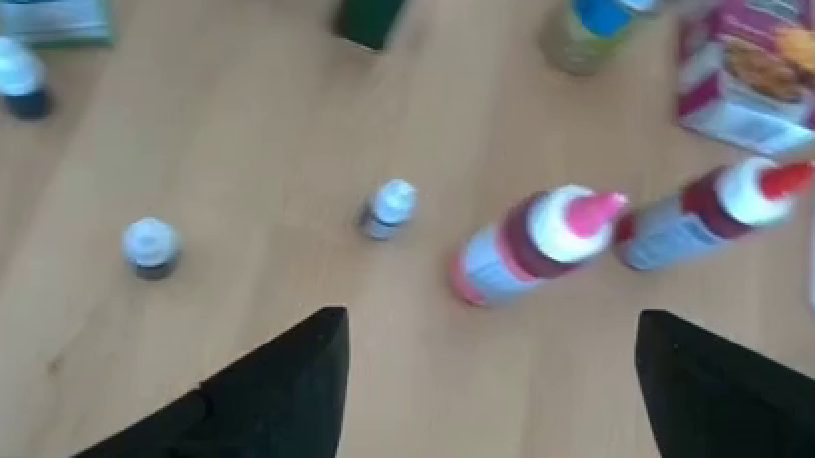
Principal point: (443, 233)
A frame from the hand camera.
**With x right, y down, z forward as the camera axes, give the position of the small red-capped bottle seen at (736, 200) relative to the gripper's fingertips in centimetres.**
11.9, -3.1, 17.5

